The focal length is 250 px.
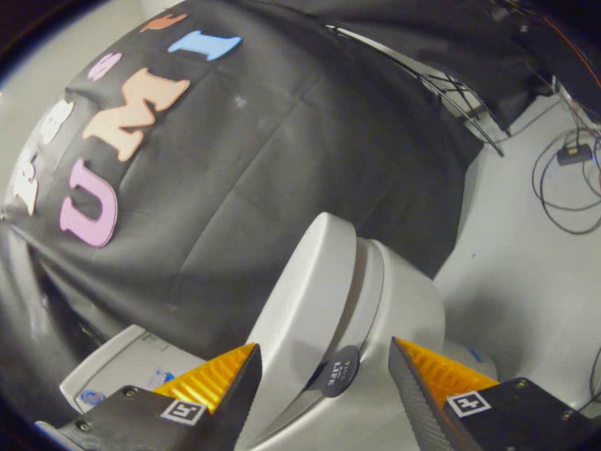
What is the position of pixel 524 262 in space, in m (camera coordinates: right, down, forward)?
(0.525, 0.085, 0.418)

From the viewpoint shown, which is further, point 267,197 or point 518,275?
point 267,197

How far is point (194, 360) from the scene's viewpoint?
0.48 meters

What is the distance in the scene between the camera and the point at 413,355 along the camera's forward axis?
109mm

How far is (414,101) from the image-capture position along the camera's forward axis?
2.338ft

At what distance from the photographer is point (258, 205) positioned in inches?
28.07

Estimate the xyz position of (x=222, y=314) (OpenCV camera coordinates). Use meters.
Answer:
(-0.258, 0.322, 0.744)

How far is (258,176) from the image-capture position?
2.317ft

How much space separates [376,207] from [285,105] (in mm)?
446

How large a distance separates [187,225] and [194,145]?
0.28 meters

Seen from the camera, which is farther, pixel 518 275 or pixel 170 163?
pixel 170 163

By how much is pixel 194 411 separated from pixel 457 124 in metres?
1.11

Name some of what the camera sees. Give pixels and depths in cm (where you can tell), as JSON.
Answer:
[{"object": "toilet", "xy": [395, 310]}, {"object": "white floor", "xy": [519, 271], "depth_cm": 41.9}]

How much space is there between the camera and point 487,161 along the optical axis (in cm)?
76.0

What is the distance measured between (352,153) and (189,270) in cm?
63.4

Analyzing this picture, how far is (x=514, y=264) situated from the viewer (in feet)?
1.45

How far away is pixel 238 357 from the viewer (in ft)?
0.38
